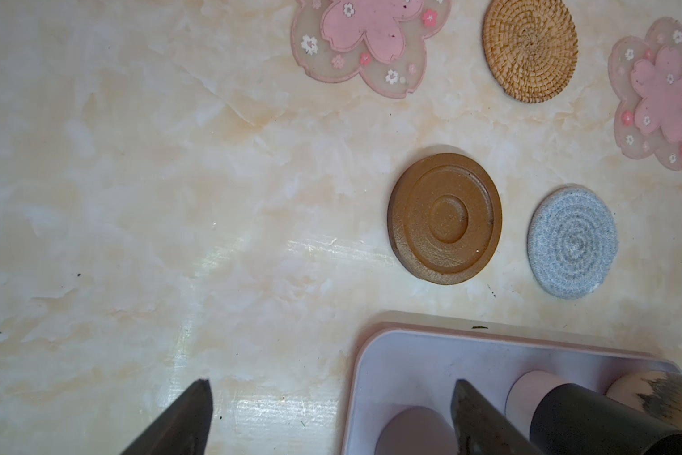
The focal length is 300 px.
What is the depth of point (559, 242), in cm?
29.7
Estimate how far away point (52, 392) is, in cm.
21.1
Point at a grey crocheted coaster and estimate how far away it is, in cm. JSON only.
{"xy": [571, 230], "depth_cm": 30.1}
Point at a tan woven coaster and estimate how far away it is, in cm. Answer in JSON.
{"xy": [530, 40], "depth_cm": 29.0}
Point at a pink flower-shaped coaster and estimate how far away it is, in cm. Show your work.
Location: (374, 5)
Edges: (291, 28), (440, 28)
Span in pixels = 440 − 291 = 149 px
Physical span ≈ 13.5 cm
Depth = focal length × physical span ÷ span in pixels = 300 × 13.5 ÷ 149 = 27.2 cm
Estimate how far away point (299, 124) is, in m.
0.247
